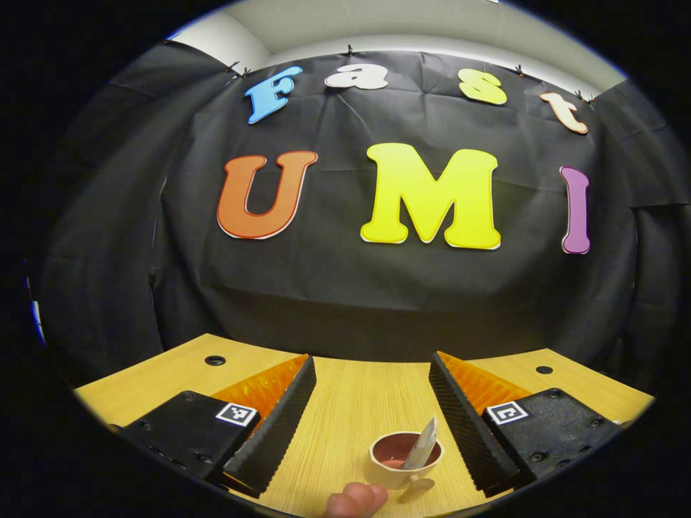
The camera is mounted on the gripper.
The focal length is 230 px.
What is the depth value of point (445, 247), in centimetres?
49.8 cm
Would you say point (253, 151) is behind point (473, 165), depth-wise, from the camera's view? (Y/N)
Y
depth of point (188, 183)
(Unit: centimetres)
54.4 cm
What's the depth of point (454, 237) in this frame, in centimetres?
49.4 cm
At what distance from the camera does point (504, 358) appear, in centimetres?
43.3 cm
